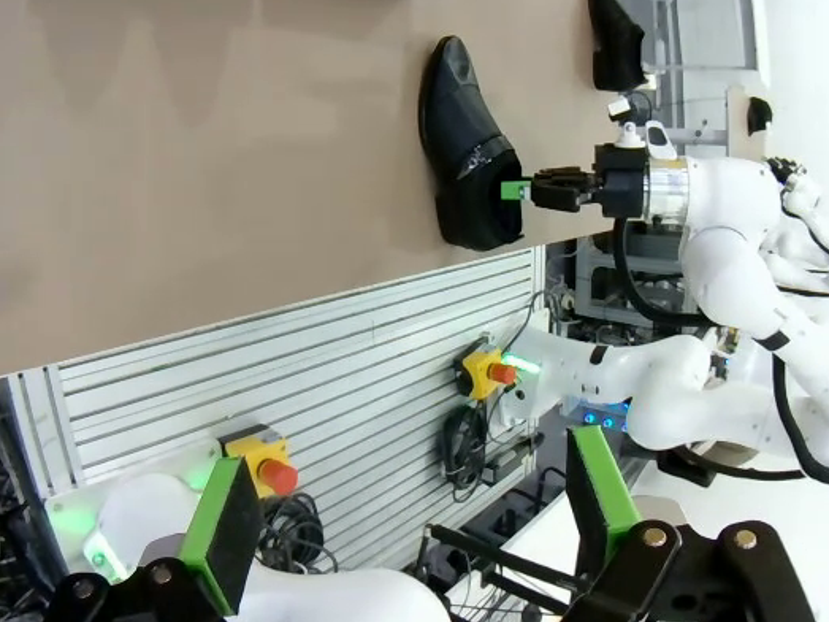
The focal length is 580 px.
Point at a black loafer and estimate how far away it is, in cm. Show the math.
Position in the image: (471, 156)
Endpoints: (446, 39), (491, 248)
Size in the image = sqrt((491 - 446)**2 + (248 - 39)**2) = 214 px
Actual size ~ 27.1 cm
Distance from the camera = focal length * actual size / size in the image = 580 * 27.1 / 214 = 73.4 cm
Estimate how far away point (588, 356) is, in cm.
106.5
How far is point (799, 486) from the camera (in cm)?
337.3
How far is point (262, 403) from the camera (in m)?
0.750
